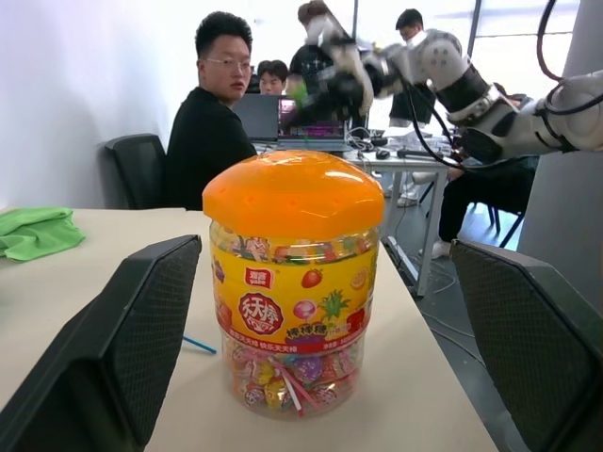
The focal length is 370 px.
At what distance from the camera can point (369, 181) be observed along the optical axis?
0.244 m

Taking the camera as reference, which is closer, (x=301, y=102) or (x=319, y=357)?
(x=319, y=357)

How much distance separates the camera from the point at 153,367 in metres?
0.070

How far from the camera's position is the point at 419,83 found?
0.441m

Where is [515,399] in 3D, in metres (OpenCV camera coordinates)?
(0.043, 0.035, 0.073)

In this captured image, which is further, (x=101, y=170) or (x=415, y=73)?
(x=101, y=170)

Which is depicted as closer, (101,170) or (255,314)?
(255,314)

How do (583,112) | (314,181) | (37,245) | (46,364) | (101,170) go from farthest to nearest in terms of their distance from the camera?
1. (101,170)
2. (37,245)
3. (583,112)
4. (314,181)
5. (46,364)

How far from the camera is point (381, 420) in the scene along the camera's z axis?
30.2cm

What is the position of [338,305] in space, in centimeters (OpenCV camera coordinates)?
(2.6, 5.5, 25.1)

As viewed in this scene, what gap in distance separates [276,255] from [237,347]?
0.311 feet

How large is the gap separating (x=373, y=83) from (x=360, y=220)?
10.38 inches

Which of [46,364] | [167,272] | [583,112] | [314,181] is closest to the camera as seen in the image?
[46,364]

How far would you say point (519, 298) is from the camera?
0.072 metres

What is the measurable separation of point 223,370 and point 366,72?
35.6cm

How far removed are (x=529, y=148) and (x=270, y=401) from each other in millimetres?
396

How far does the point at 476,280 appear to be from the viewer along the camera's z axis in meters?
0.089

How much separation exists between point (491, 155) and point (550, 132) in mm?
69

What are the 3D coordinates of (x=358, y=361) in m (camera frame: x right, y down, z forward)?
(0.049, 0.115, 0.311)

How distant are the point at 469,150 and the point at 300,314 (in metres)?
0.342

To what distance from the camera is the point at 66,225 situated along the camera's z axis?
64.7cm

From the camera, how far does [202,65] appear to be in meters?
1.127

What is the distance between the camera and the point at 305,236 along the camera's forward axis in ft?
0.759
